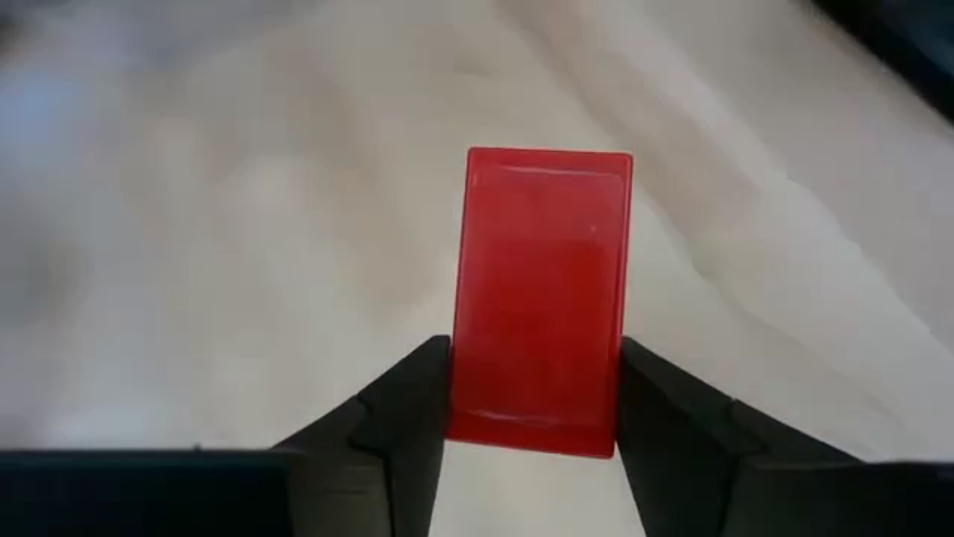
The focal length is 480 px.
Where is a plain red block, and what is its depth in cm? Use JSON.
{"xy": [540, 299], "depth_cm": 9.9}
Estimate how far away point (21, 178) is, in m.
0.366
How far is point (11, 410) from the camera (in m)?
0.318
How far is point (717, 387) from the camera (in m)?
0.173
